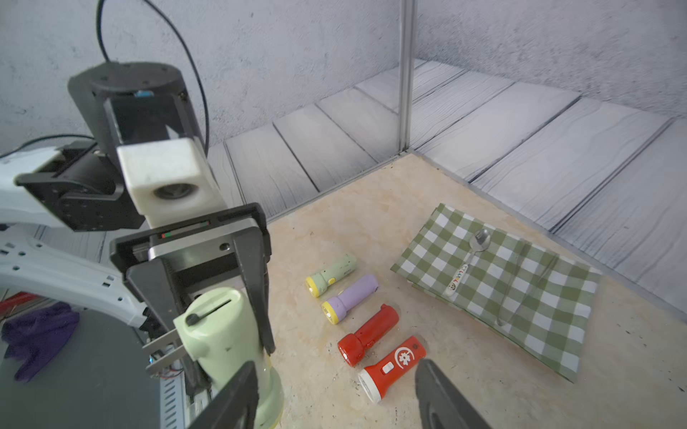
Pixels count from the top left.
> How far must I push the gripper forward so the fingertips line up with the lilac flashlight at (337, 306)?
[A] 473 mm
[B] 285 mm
B
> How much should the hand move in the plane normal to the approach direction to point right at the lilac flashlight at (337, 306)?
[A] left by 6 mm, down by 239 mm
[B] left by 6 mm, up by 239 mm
A
